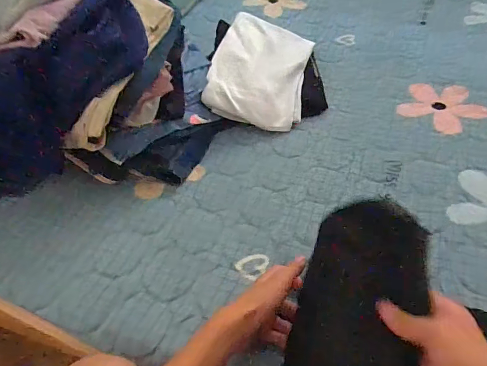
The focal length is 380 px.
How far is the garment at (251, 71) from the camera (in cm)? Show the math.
Edges: (274, 24), (245, 123)
Physical span ≈ 18.6 cm
Apparent span = √((274 - 245)² + (123 - 24)²) = 103 px
Depth = focal length · physical span / apparent span = 380 · 18.6 / 103 = 68.6 cm
